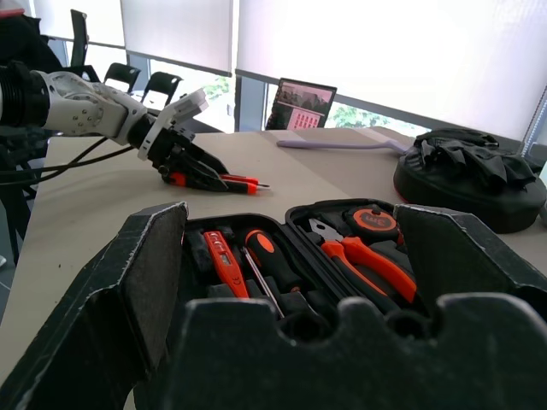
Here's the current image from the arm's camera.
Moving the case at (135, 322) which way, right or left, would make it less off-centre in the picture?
right
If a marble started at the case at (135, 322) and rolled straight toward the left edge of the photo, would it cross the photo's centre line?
no
